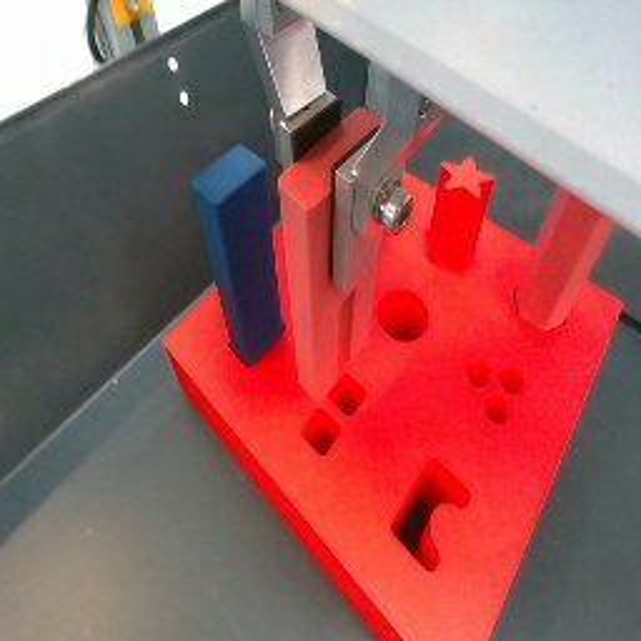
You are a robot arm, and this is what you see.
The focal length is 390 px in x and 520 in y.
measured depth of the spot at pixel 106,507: 264 millimetres
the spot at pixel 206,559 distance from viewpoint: 246 millimetres
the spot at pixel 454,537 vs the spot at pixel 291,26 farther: The spot at pixel 454,537
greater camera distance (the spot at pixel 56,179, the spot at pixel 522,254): The spot at pixel 522,254
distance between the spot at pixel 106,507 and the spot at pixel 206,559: 78 millimetres
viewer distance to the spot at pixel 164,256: 322 millimetres
